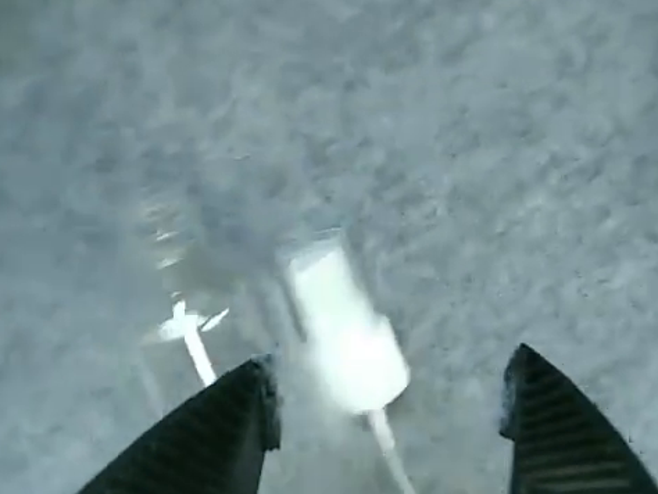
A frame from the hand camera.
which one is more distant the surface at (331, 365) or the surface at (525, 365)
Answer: It's the surface at (331, 365).
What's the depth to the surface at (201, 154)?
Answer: About 14.8 cm.
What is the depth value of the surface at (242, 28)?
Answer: Depth: 13.9 cm.
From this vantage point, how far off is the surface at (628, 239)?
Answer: About 15.2 cm.
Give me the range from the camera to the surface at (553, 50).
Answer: Roughly 13.9 cm from the viewpoint.
